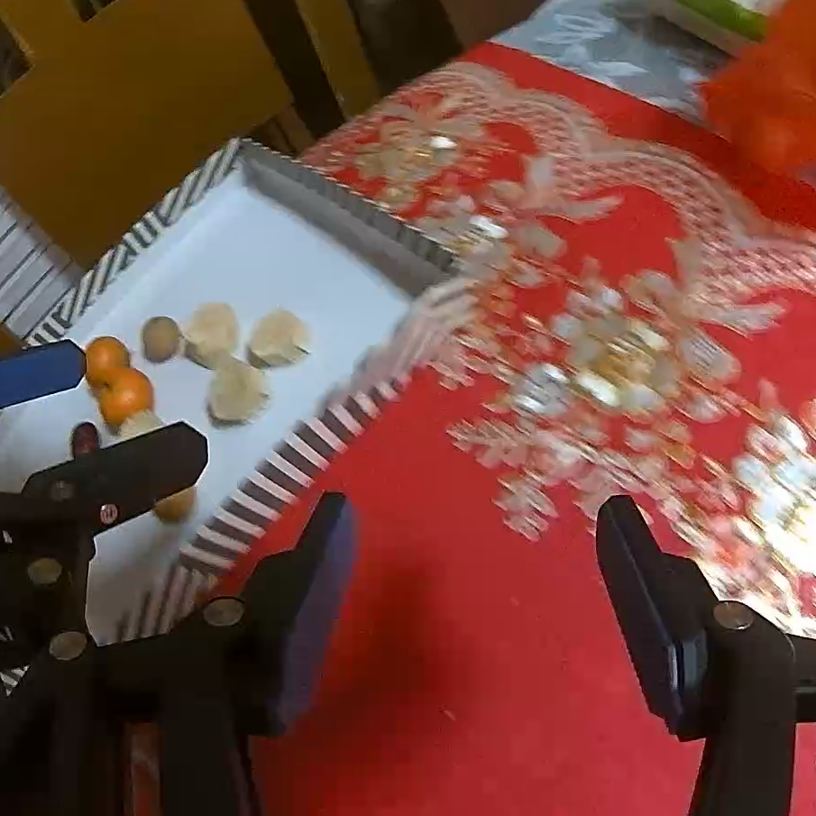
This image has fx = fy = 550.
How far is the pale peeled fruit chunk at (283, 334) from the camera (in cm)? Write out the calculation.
Actual span: about 2.8 cm
Edge pixels: (268, 365), (293, 315)
Span in the image = sqrt((293 - 268)^2 + (365 - 315)^2) = 56 px
Distance from the camera = focal length * actual span / span in the image = 550 * 2.8 / 56 = 27.5 cm
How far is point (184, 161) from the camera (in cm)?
62.2
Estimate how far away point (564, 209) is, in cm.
29.6
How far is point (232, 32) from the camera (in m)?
0.570
